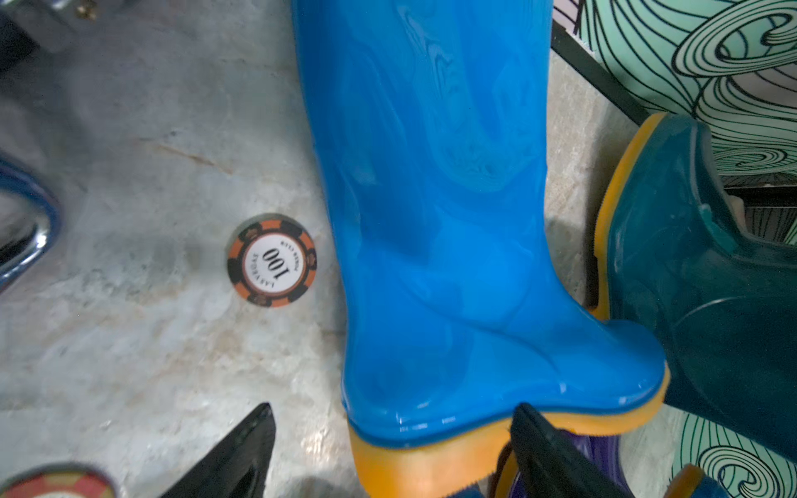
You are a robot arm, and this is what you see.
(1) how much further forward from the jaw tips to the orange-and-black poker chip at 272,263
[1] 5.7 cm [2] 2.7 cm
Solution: [1]
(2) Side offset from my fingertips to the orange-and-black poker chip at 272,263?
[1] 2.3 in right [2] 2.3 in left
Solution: [2]
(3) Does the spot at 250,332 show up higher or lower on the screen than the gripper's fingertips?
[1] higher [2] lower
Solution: [1]
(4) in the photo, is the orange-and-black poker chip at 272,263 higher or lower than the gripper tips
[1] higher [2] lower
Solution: [1]
